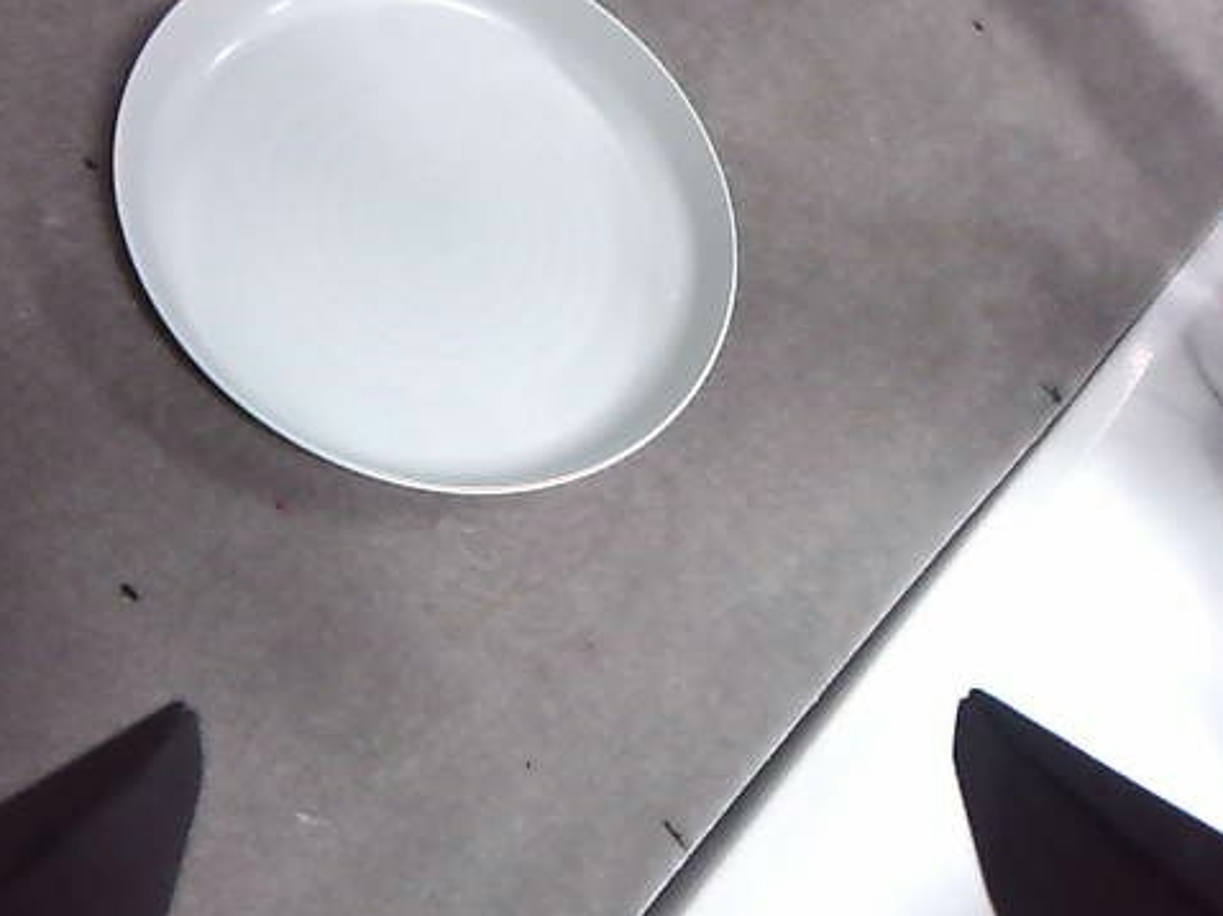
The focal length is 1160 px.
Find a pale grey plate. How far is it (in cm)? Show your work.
Location: (423, 205)
Edges: (134, 64), (715, 355)
Apparent size = sqrt((715 - 134)**2 + (355 - 64)**2) = 650 px
Physical size ~ 18.9 cm
Depth = focal length * physical size / apparent size = 1160 * 18.9 / 650 = 33.7 cm
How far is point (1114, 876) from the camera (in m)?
0.090
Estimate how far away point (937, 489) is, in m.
0.397
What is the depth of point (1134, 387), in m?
0.447
